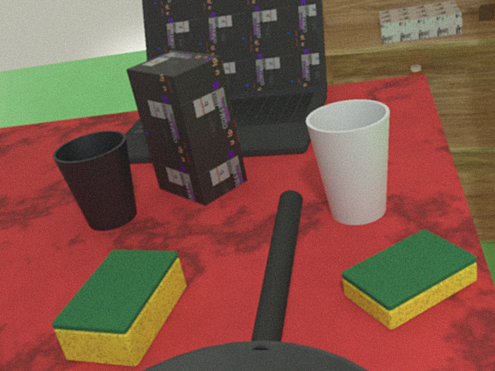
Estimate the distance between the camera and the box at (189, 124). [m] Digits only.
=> 0.688
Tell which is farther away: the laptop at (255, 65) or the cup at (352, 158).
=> laptop
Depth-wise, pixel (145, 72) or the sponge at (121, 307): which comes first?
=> sponge at (121, 307)
